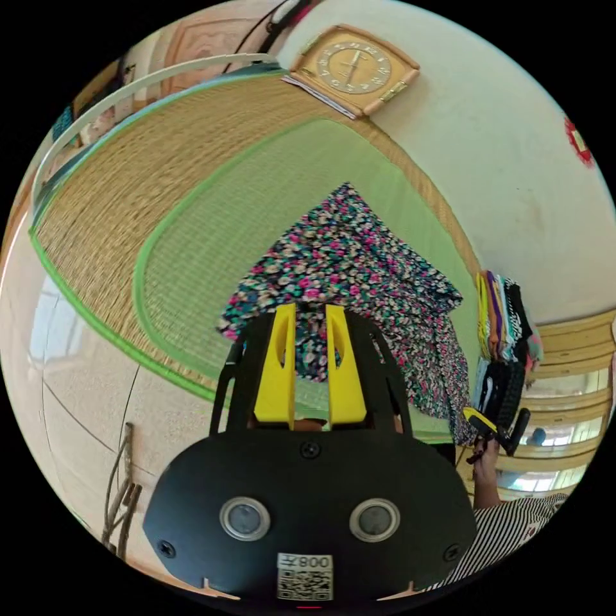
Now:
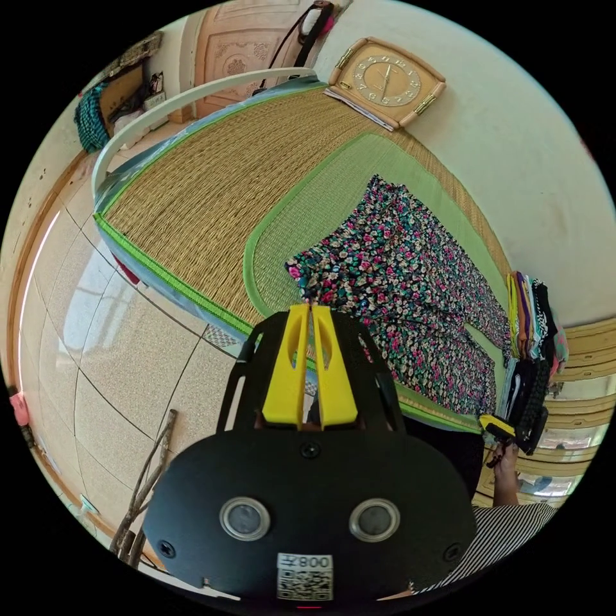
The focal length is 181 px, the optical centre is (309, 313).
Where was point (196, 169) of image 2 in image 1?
[112, 168]
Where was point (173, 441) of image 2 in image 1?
[134, 454]
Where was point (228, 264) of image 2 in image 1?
[121, 278]
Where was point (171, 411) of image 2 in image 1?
[127, 424]
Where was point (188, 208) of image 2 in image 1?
[94, 214]
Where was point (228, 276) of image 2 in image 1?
[120, 294]
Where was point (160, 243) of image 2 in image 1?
[68, 258]
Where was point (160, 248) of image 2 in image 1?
[67, 263]
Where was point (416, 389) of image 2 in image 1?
hidden
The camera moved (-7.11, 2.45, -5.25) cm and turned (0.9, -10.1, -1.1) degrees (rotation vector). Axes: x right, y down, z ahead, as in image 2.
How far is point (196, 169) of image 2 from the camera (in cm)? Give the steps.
Same point in image 1: (112, 168)
Lens distortion: too large to triangulate
Depth by eye ≈ 20.6 cm
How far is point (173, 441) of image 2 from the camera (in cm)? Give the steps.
Same point in image 1: (134, 454)
Lens distortion: too large to triangulate
Depth by eye ≈ 55.2 cm
